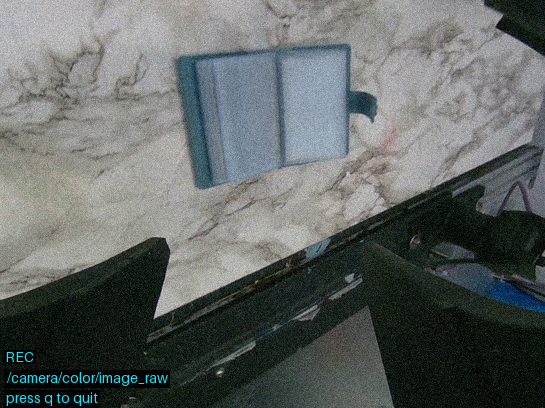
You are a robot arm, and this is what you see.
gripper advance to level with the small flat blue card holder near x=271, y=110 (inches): 6
